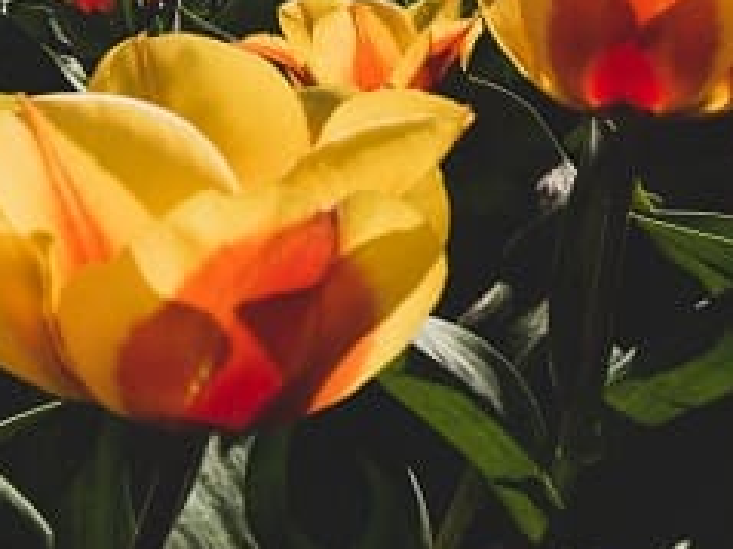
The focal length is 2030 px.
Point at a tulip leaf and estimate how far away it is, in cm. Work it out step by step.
Location: (479, 446)
Edges: (397, 363), (550, 516)
Size in the image = √((550 - 397)² + (516 - 363)²) = 216 px
Physical size ≈ 4.6 cm
Distance from the camera = focal length · physical size / size in the image = 2030 · 4.6 / 216 = 43.2 cm
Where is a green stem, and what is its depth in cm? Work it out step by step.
Location: (587, 295)
Edges: (568, 492), (605, 118)
Size in the image = √((605 - 568)² + (492 - 118)²) = 376 px
Physical size ≈ 8.9 cm
Distance from the camera = focal length · physical size / size in the image = 2030 · 8.9 / 376 = 48.1 cm
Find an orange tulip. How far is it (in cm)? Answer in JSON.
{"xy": [185, 231], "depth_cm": 34.2}
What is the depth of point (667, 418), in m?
0.454
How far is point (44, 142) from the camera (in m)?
0.360
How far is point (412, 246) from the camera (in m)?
0.352
